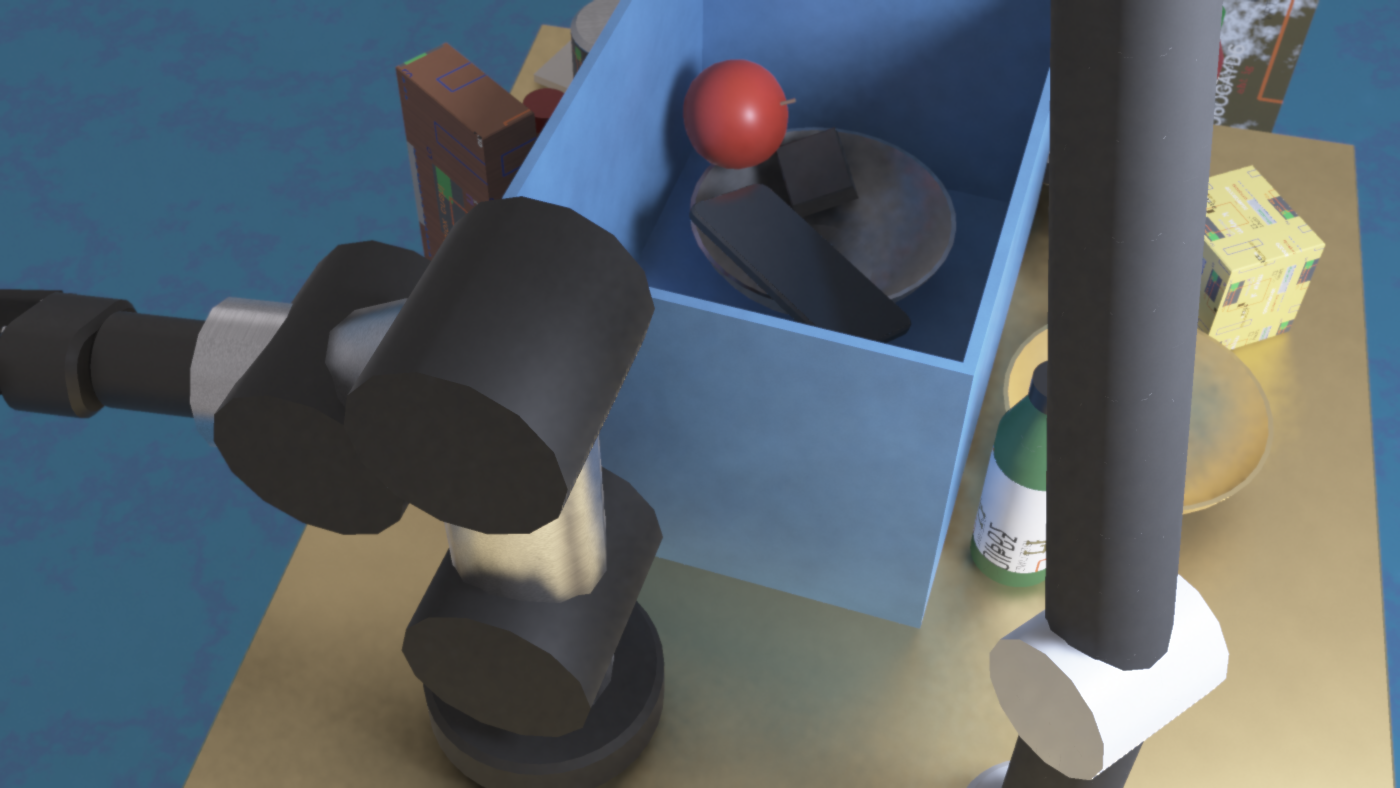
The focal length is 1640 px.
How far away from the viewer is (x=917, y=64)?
1122 millimetres

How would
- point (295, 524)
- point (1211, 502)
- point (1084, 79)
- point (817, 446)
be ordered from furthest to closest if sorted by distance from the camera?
point (295, 524), point (1211, 502), point (817, 446), point (1084, 79)

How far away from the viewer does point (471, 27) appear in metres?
2.685

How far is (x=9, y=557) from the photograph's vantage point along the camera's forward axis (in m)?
1.982

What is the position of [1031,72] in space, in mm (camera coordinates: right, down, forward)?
(222, -215, 1098)

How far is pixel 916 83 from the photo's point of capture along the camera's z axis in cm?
113.4

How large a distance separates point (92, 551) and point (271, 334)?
132.9cm

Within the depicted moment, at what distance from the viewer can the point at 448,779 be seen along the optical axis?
2.890 feet

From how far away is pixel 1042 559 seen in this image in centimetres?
95.0

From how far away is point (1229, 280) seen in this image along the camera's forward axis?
3.395 feet

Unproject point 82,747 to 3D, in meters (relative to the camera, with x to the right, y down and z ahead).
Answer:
(-0.683, 0.391, 1.816)

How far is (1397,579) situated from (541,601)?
152.8 centimetres

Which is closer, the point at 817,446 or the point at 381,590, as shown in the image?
the point at 817,446

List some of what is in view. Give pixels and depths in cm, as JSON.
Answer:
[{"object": "phone", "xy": [797, 265], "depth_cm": 103.4}]

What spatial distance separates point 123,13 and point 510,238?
2254 millimetres

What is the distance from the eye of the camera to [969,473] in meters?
1.024

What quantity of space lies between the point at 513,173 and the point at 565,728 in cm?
35.0

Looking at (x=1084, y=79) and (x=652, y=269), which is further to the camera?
(x=652, y=269)
